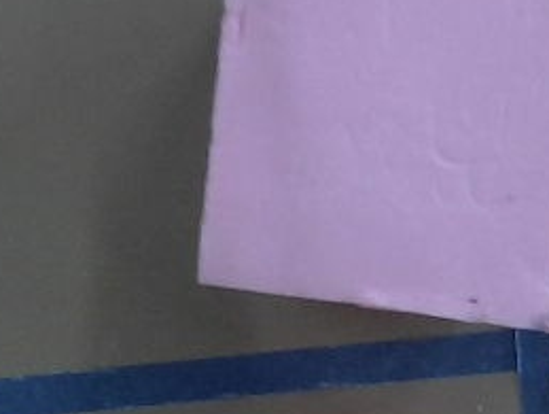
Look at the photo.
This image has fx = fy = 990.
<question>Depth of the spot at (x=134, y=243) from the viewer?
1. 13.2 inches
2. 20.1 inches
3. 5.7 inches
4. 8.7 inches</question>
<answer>4.</answer>
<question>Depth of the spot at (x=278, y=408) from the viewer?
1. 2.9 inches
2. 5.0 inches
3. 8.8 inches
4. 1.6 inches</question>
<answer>3.</answer>
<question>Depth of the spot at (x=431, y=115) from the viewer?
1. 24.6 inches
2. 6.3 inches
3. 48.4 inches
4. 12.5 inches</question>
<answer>2.</answer>
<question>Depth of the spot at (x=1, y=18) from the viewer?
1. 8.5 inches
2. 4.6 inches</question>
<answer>1.</answer>
